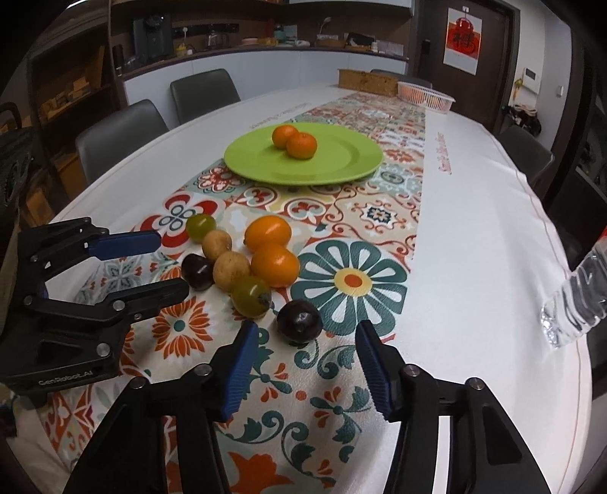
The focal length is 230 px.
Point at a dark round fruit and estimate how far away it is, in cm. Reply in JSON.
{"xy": [298, 319], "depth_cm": 13.4}
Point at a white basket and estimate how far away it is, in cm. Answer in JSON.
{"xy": [412, 93], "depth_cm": 69.6}
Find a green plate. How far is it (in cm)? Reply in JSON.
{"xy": [346, 155], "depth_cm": 30.7}
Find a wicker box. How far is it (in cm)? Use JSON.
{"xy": [351, 79], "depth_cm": 78.2}
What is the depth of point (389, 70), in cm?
128.5
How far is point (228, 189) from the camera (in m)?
0.26
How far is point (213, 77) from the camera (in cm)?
84.1
